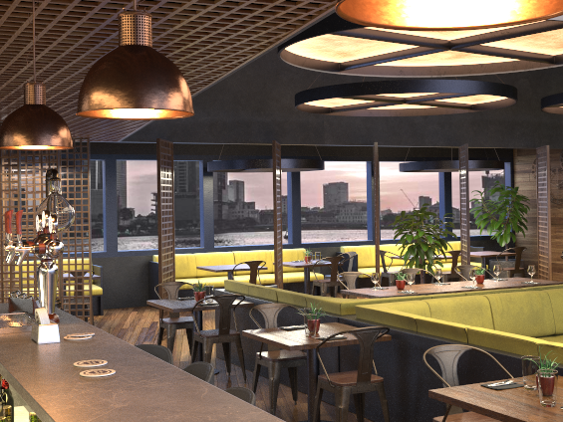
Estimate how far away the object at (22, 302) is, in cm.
358.6
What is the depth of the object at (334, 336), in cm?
684.4
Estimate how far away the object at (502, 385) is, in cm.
503.3
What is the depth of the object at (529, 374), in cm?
491.7
